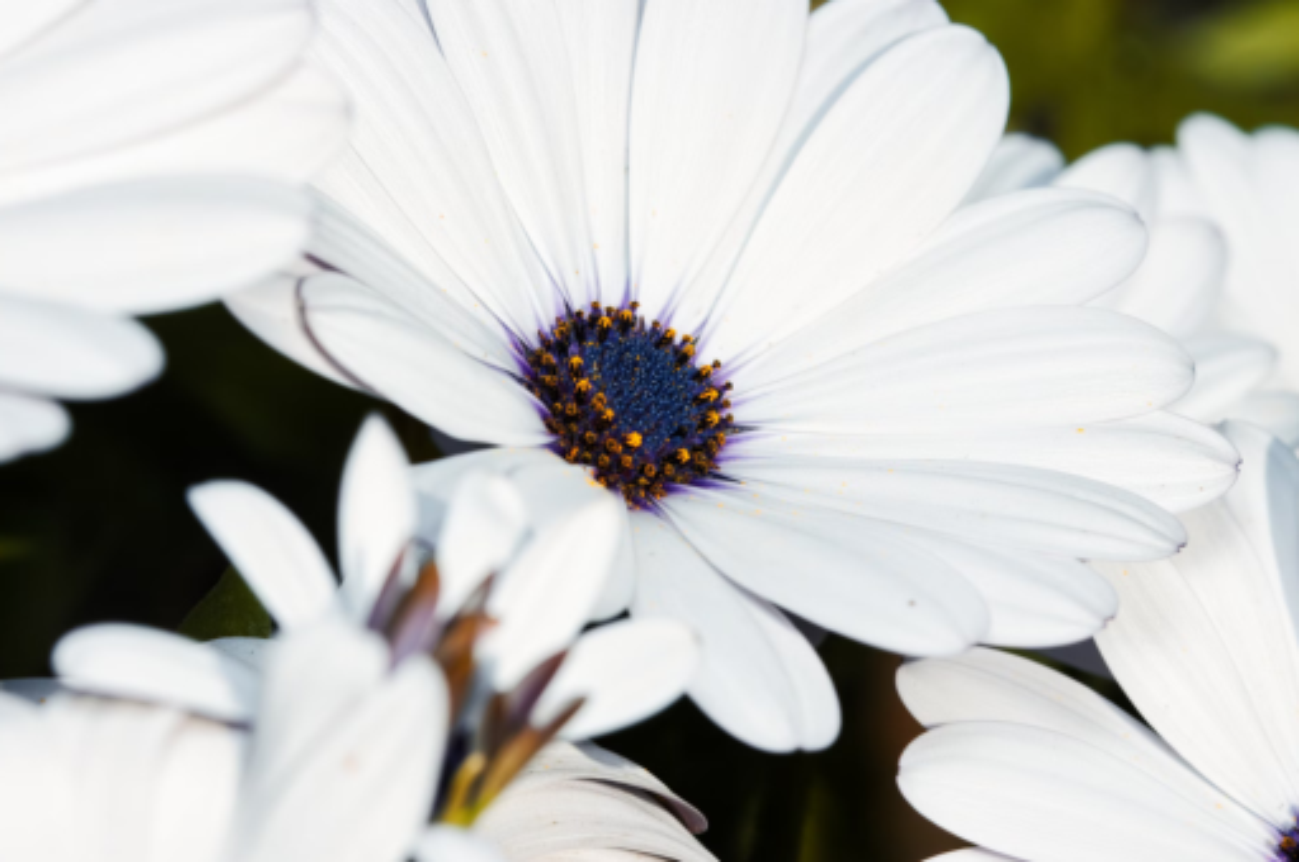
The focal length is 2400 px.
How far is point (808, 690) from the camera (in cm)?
12.4
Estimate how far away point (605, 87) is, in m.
0.155
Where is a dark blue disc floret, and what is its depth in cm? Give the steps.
Pixel: (630, 401)
Edge pixels: (539, 333), (714, 470)
Size in the image = sqrt((714 - 539)^2 + (470 - 333)^2) = 222 px
Actual size: about 1.5 cm
Depth = focal length * actual size / size in the image = 2400 * 1.5 / 222 = 16.2 cm
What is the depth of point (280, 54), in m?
0.119
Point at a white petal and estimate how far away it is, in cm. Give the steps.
Pixel: (1066, 450)
Edge pixels: (737, 439), (1239, 460)
Size in the image = sqrt((1239 - 737)^2 + (460 - 439)^2) = 502 px
Actual size: about 3.0 cm
Depth = focal length * actual size / size in the image = 2400 * 3.0 / 502 = 14.3 cm
